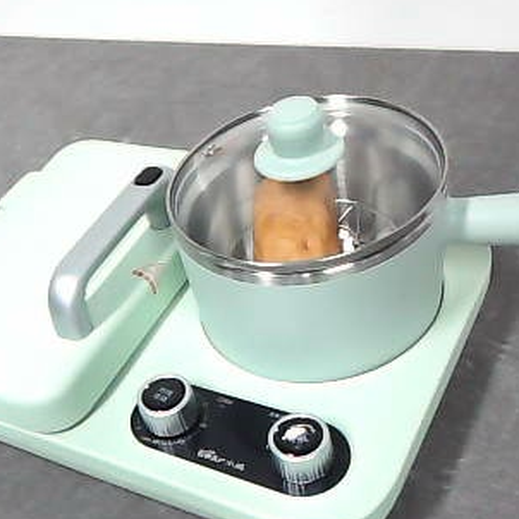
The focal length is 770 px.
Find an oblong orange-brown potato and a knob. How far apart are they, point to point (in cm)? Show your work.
Oblong orange-brown potato: at (296, 217), depth ~ 42.9 cm
Knob: at (296, 134), depth ~ 40.7 cm
Offset in the image plane ~ 3.9 cm
Depth offset = 42.9 - 40.7 = 2.2 cm
Distance = sqrt(offset in the image plane**2 + depth offset**2) = sqrt(3.9**2 + 2.2**2) = 4.5 cm
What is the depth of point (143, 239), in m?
0.51
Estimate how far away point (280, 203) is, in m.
0.43
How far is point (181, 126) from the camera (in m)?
0.79
